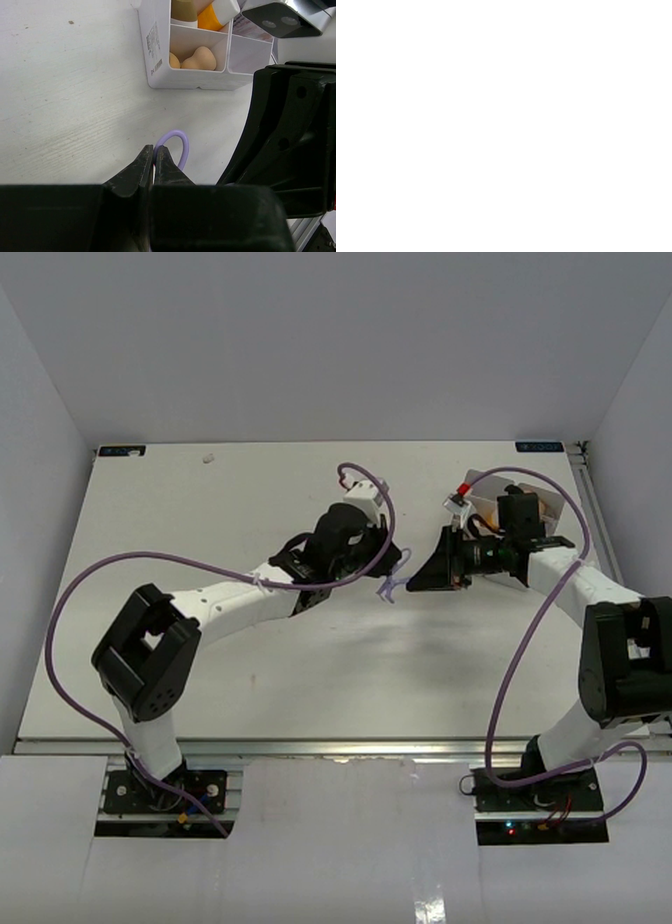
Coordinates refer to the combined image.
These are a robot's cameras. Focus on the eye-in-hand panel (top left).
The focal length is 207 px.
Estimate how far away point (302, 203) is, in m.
0.148
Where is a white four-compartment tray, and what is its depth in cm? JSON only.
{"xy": [152, 49], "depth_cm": 29.0}
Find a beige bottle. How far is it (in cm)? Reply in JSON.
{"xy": [184, 8], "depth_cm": 25.6}
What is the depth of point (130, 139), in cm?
29.1
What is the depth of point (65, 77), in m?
0.269
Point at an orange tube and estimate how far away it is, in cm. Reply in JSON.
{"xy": [210, 19], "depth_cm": 28.3}
